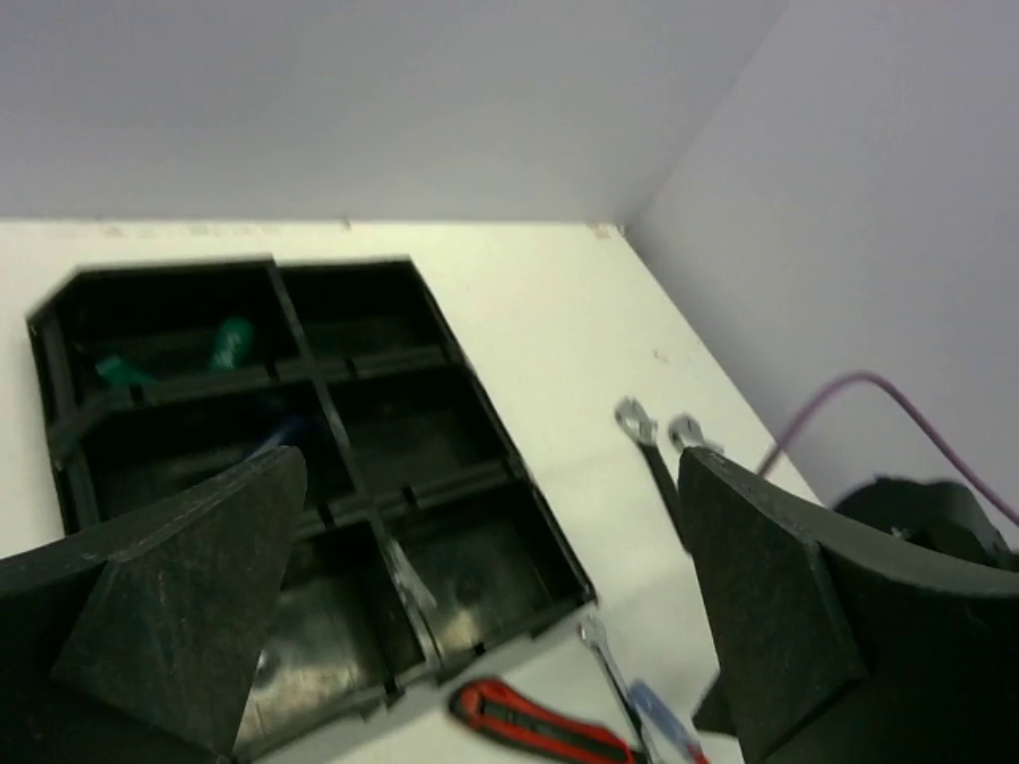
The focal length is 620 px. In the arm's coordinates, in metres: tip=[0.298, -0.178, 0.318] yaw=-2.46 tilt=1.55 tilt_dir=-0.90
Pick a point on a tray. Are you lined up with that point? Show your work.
Tray: pixel (433, 557)
Spot straight below the gripper: (284, 717)
Offset right in the image ≈ 0.091 m
Offset up in the image ≈ 0.125 m
Image right, in the arm's axes = (cos(yaw), sin(yaw)) = (cos(-2.46), sin(-2.46)) = (-0.777, -0.630)
Image up, in the arm's axes = (-sin(yaw), cos(yaw)) = (0.630, -0.777)
Move = offset right · image right + offset up · image up = 0.091 · (-0.777, -0.630) + 0.125 · (0.630, -0.777) = (0.008, -0.154) m
New position = tip + move = (0.298, -0.178) + (0.008, -0.154) = (0.306, -0.332) m
Distance to move = √(0.008² + (-0.154)²) = 0.154 m
Lined up (within 0.02 m)? 0.154 ≥ 0.02, so no
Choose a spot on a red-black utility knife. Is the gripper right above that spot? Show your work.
Red-black utility knife: pixel (489, 707)
Spot straight below the gripper: (284, 717)
Offset right in the image ≈ 0.136 m
Offset up in the image ≈ 0.013 m
Image right, in the arm's axes = (cos(yaw), sin(yaw)) = (cos(-2.46), sin(-2.46)) = (-0.777, -0.630)
Image up, in the arm's axes = (-sin(yaw), cos(yaw)) = (0.630, -0.777)
Move = offset right · image right + offset up · image up = 0.136 · (-0.777, -0.630) + 0.013 · (0.630, -0.777) = (-0.097, -0.096) m
New position = tip + move = (0.298, -0.178) + (-0.097, -0.096) = (0.201, -0.274) m
Distance to move = √((-0.097)² + (-0.096)²) = 0.136 m
Lined up (within 0.02 m)? 0.136 ≥ 0.02, so no
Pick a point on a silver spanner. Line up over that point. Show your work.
Silver spanner: pixel (593, 629)
Spot straight below the gripper: (284, 717)
Offset right in the image ≈ 0.235 m
Offset up in the image ≈ 0.085 m
Image right, in the arm's axes = (cos(yaw), sin(yaw)) = (cos(-2.46), sin(-2.46)) = (-0.777, -0.630)
Image up, in the arm's axes = (-sin(yaw), cos(yaw)) = (0.630, -0.777)
Move = offset right · image right + offset up · image up = 0.235 · (-0.777, -0.630) + 0.085 · (0.630, -0.777) = (-0.129, -0.214) m
New position = tip + move = (0.298, -0.178) + (-0.129, -0.214) = (0.169, -0.392) m
Distance to move = √((-0.129)² + (-0.214)²) = 0.250 m
Lined up before moving (within 0.02 m)? 0.250 ≥ 0.02, so no
